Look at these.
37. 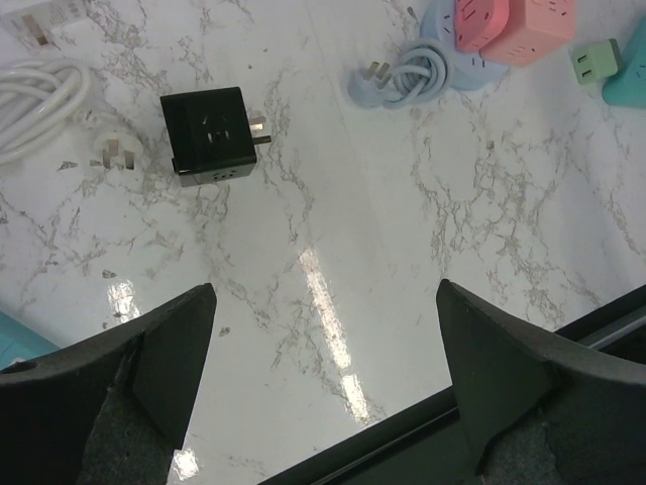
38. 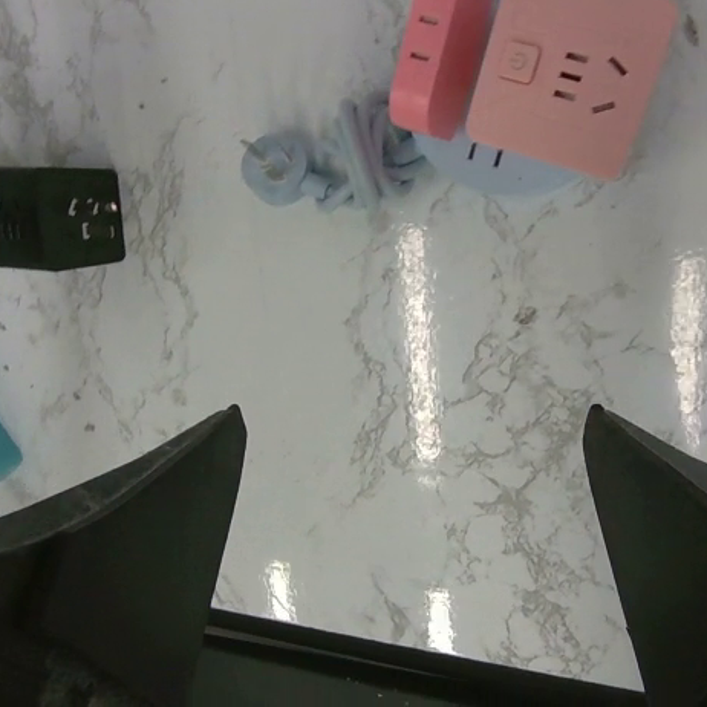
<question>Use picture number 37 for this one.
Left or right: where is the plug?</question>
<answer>left</answer>
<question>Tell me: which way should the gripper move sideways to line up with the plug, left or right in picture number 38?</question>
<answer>right</answer>
